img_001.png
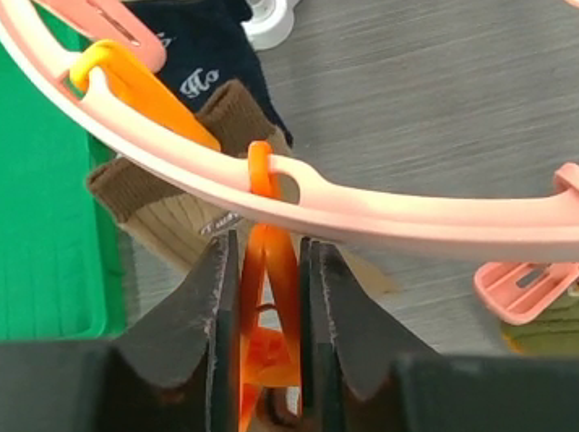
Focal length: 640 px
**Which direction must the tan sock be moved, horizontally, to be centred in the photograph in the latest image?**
right

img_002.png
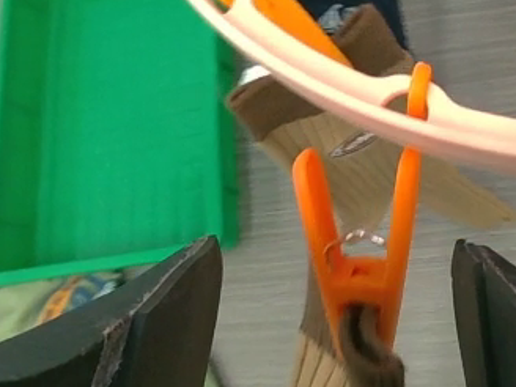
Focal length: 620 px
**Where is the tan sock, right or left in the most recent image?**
right

